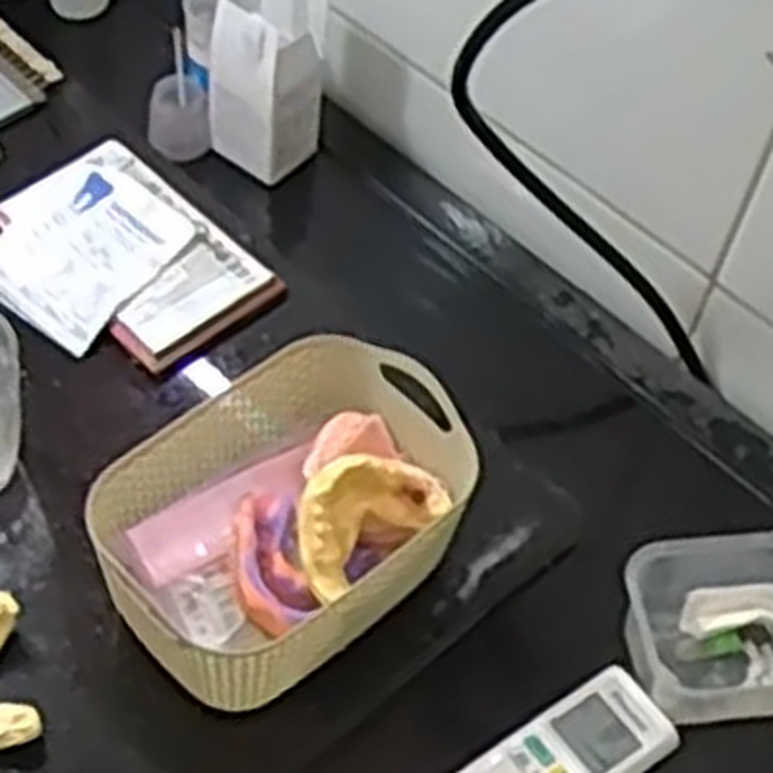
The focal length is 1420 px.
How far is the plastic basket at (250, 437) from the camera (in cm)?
66.3
